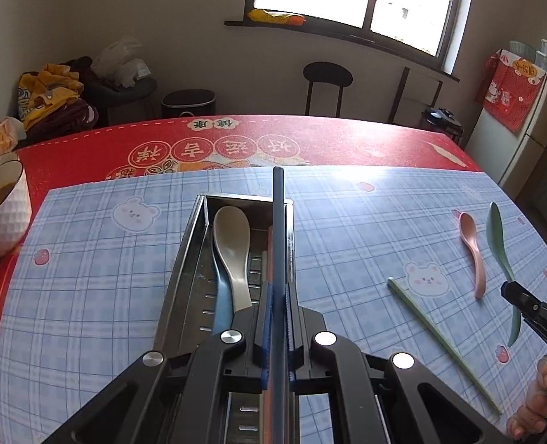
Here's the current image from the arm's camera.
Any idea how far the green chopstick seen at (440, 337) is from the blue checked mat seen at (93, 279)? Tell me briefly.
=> Just about 354 mm.
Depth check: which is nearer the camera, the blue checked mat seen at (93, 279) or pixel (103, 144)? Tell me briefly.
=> The blue checked mat seen at (93, 279) is in front.
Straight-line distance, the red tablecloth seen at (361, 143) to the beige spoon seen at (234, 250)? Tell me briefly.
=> They're about 374 mm apart.
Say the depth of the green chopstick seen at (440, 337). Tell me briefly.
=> 197 mm.
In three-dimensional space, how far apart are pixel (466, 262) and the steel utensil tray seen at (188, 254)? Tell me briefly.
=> Looks like 349 mm.
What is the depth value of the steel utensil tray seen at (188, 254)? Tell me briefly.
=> Maybe 205 mm.
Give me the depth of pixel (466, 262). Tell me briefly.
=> About 277 mm.
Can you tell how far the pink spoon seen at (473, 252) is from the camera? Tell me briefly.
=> I'd estimate 270 mm.
